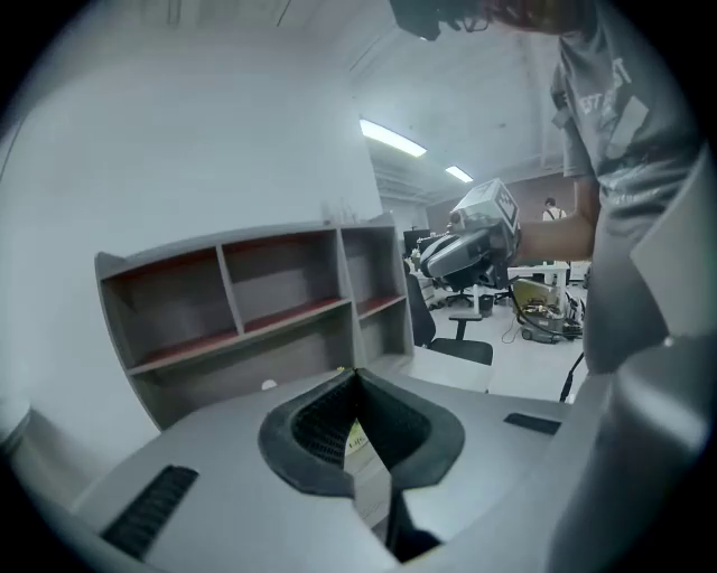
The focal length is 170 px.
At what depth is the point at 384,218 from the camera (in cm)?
55.0

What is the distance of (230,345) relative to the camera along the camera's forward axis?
0.308 m

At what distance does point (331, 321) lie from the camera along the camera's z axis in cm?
53.8

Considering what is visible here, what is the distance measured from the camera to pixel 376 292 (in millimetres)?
640

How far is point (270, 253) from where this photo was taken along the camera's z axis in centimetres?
46.1

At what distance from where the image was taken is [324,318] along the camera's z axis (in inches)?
20.63

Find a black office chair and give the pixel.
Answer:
(467,351)

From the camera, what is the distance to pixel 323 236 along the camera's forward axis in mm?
502
